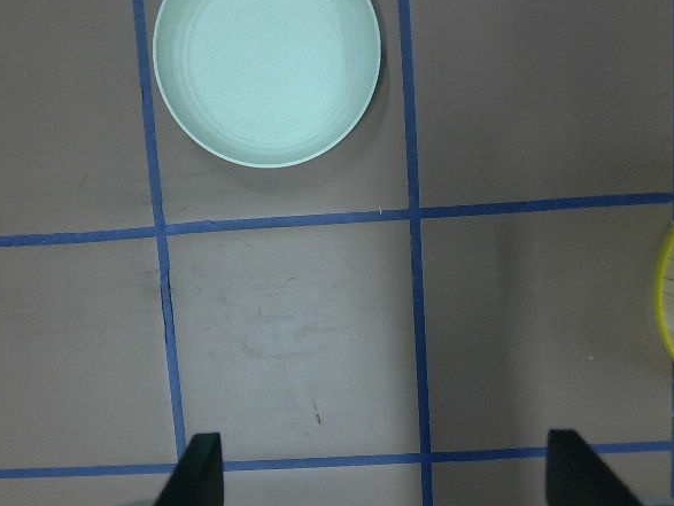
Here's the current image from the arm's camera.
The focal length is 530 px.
**Question:** Tell me how far into the scene the spot at pixel <229, 296> sits, measured from the camera. A rough figure will do.
**Answer:** 51 cm

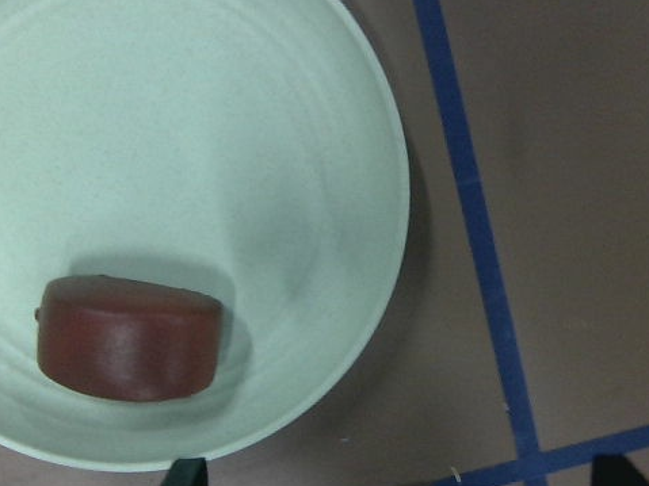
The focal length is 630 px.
**Question:** Tell me how far into the scene the spot at pixel <315, 187> sits, measured from the camera. A rough figure will do.
**Answer:** 24 cm

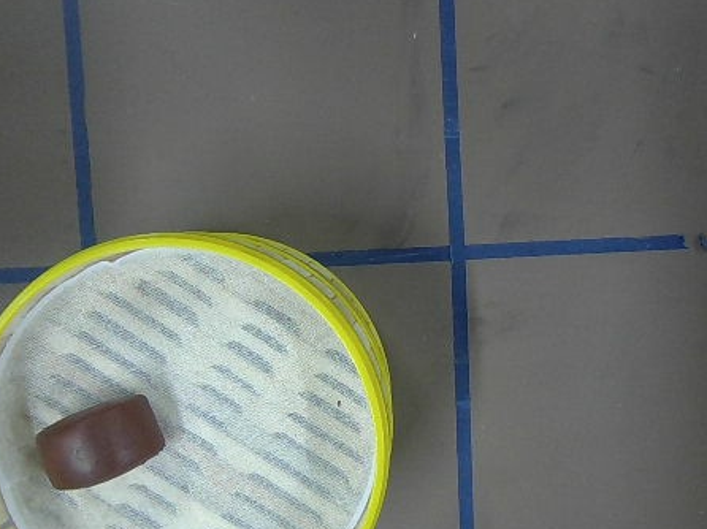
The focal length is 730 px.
**Question:** Tell me how far into the scene the spot at pixel <501, 228> sits, measured from the camera. A rough figure will do.
**Answer:** 49 cm

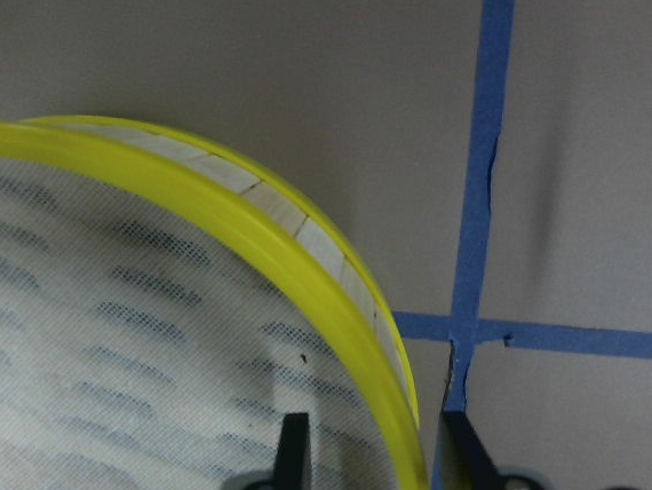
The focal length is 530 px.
**Question:** Tell me how far into the scene the spot at pixel <352, 87> sits, measured from the camera. A rough figure will do.
**Answer:** 17 cm

